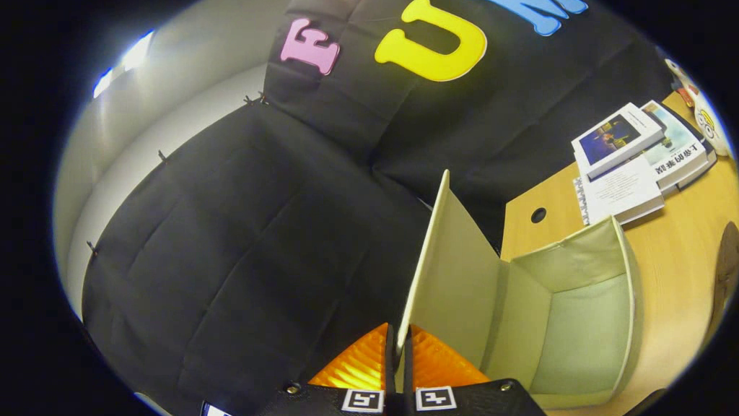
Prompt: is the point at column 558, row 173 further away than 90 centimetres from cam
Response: No.

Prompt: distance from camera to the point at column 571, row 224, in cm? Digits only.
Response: 40.6

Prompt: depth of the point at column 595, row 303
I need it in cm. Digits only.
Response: 22.1

